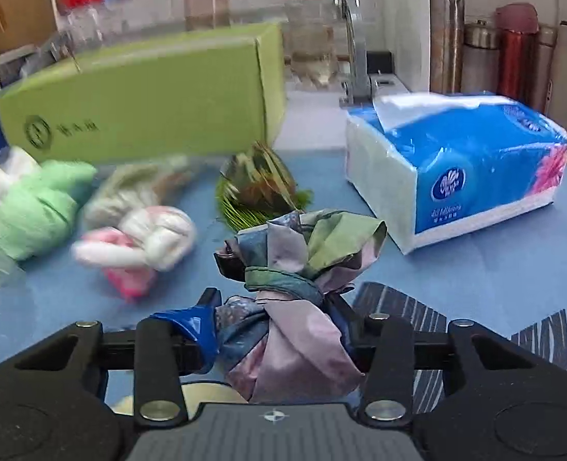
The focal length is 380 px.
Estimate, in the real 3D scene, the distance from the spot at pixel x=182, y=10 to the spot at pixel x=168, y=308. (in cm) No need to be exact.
49 cm

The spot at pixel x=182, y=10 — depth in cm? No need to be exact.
50 cm

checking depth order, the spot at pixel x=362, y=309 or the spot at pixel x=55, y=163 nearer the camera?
The spot at pixel x=362, y=309

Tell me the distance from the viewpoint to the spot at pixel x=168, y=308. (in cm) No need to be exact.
20 cm

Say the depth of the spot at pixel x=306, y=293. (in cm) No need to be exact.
12 cm

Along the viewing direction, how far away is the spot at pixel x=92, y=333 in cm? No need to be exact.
8 cm

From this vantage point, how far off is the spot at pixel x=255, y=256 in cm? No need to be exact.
13 cm

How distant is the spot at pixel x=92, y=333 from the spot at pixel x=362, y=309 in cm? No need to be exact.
14 cm

